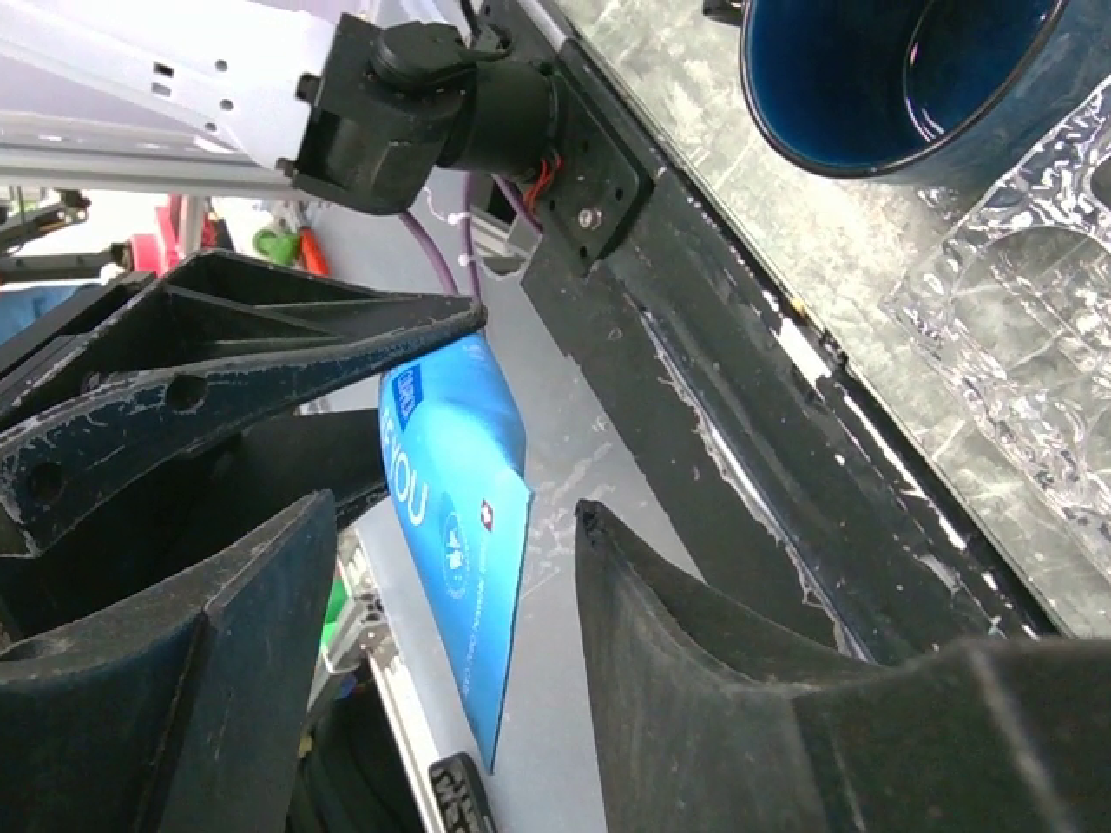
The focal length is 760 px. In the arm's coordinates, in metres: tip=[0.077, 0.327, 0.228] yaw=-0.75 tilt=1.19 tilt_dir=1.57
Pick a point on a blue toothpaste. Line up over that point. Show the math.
Blue toothpaste: at (453, 441)
Where the gripper would land: (1005, 431)
Error right in the image ≈ 0.023 m (as if seen from straight overhead; perspective puts the point's pixel left of the landing spot)
Error up in the image ≈ 0.018 m
Image right, in the arm's axes = (cos(yaw), sin(yaw)) = (cos(-0.75), sin(-0.75)) = (0.732, -0.682)
Image up, in the arm's axes = (-sin(yaw), cos(yaw)) = (0.682, 0.732)
Move = error right · image right + error up · image up = 0.023 · (0.732, -0.682) + 0.018 · (0.682, 0.732) = (0.029, -0.003) m
New position = tip + move = (0.077, 0.327) + (0.029, -0.003) = (0.106, 0.324) m
Distance to move = √(0.029² + (-0.003)²) = 0.029 m
Lined up to begin with (within 0.02 m)? 0.029 ≥ 0.02, so no
